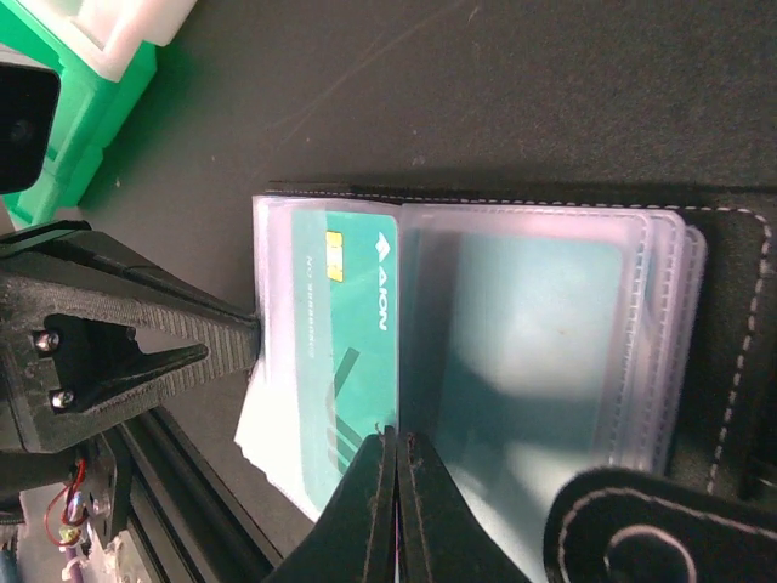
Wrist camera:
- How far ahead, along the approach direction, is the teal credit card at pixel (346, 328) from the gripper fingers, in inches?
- About 1.2in
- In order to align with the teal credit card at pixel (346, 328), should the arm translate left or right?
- Left
